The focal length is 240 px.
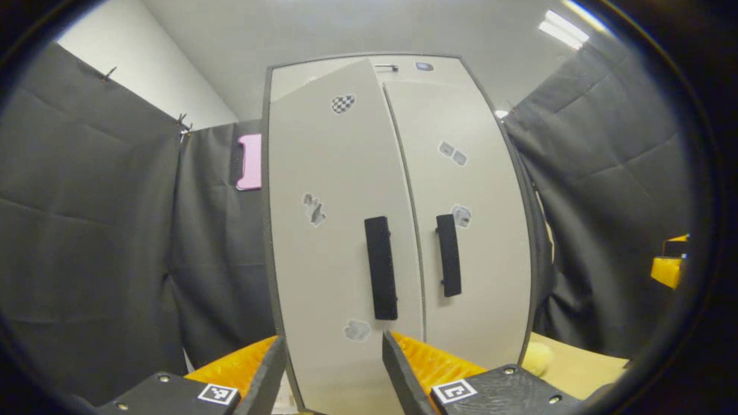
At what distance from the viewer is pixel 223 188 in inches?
40.05

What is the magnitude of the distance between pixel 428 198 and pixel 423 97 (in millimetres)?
282

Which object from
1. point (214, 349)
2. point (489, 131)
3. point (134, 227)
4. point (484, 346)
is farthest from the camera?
point (214, 349)

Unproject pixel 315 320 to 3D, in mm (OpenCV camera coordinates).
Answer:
(-93, 243, 398)

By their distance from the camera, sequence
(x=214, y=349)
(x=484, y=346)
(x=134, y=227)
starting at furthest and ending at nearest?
(x=214, y=349) > (x=134, y=227) > (x=484, y=346)

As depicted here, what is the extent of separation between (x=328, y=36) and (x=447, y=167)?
2.277m

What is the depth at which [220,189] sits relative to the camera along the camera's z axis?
39.87 inches

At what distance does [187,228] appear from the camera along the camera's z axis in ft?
2.928

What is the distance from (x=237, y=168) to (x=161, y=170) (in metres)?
0.432

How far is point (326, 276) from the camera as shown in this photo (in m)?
0.413

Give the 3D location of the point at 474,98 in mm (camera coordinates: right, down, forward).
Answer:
(281, -312, 511)

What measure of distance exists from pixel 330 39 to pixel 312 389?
276.6 cm

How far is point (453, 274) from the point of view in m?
0.371

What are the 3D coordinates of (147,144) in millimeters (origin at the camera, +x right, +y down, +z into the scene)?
(-1073, -381, 766)

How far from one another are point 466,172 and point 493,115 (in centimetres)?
21.0

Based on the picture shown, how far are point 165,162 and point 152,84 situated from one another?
103.1 centimetres

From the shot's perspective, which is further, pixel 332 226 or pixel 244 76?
pixel 244 76

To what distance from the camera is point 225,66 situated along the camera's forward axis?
185.1cm

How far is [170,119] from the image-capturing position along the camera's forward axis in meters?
0.950

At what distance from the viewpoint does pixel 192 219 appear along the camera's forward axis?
91.6 centimetres

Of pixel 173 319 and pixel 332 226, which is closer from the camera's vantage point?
pixel 332 226

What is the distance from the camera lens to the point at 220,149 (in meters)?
1.096

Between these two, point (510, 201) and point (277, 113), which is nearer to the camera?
point (510, 201)
